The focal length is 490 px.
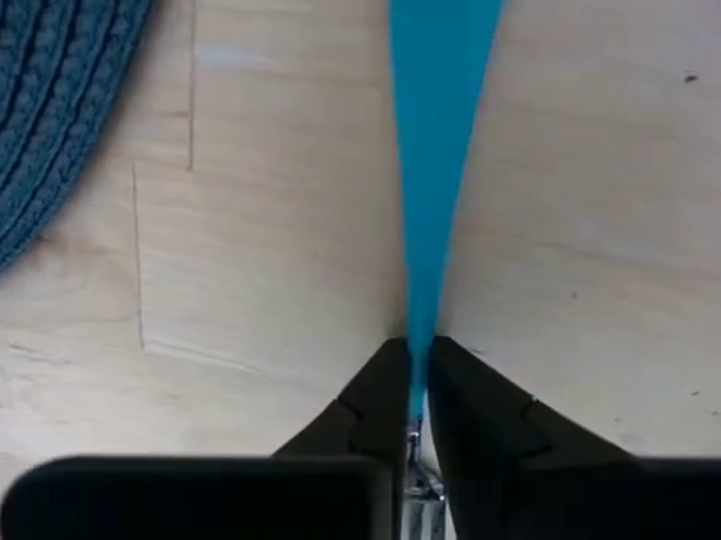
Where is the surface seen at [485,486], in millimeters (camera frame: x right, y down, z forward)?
(17, 30, 66)

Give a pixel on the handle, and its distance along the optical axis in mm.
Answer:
(443,90), 73 mm

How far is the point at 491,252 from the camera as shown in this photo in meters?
0.076

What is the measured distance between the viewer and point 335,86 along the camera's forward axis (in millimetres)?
71

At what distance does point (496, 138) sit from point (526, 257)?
19mm

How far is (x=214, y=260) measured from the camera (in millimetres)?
84

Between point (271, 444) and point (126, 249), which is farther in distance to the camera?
point (271, 444)

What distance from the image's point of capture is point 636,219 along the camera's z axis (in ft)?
0.236

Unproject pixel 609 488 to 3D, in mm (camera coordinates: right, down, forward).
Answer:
(20, 17, 38)

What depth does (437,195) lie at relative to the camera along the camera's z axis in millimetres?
80

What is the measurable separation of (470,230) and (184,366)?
0.060 m

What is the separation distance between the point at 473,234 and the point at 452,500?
4.7cm

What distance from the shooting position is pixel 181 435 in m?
0.102

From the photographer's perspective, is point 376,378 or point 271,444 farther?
point 271,444

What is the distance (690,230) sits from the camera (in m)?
0.072

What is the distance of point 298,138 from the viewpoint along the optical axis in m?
0.074

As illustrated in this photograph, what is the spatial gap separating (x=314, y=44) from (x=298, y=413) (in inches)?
2.70
